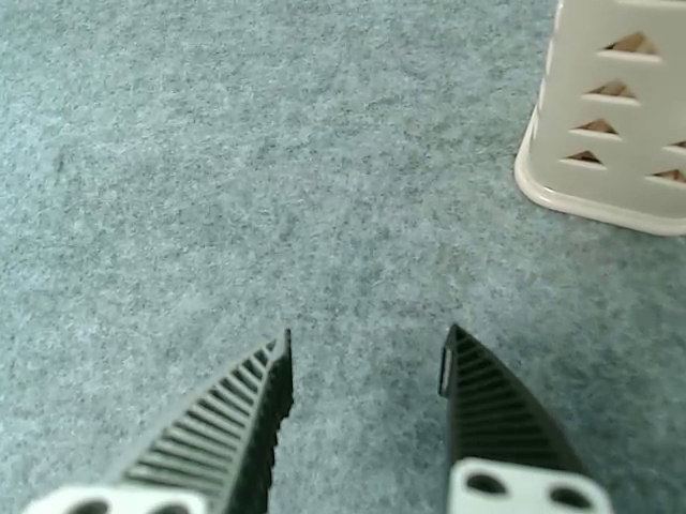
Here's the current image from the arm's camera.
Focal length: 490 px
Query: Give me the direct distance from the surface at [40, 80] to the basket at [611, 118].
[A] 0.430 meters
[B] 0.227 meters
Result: B
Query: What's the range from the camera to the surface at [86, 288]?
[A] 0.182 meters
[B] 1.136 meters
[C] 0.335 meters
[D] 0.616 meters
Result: A
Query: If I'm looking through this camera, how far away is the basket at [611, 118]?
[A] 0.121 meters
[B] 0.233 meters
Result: A
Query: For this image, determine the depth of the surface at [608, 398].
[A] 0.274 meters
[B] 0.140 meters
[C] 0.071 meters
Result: B
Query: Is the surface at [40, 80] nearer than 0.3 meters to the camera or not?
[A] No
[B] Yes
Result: B
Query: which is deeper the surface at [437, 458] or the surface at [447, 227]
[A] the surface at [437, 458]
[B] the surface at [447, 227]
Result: B
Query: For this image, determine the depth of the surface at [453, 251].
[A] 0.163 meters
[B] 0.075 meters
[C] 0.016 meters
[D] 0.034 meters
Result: A
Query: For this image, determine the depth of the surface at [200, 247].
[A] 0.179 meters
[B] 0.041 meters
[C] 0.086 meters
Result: A
